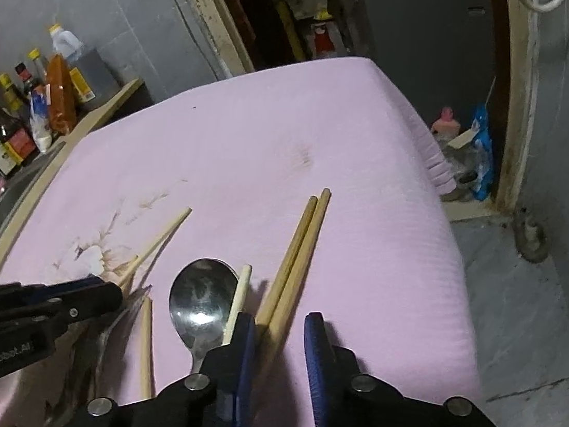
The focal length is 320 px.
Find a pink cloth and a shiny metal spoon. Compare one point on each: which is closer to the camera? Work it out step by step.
Pink cloth: at (240, 150), depth ≈ 24.9 cm
Shiny metal spoon: at (202, 293), depth ≈ 14.7 cm
Comparison: 14.7 < 24.9
Answer: shiny metal spoon
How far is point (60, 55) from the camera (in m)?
0.513
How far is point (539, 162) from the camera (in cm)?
66.0
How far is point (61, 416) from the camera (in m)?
0.146
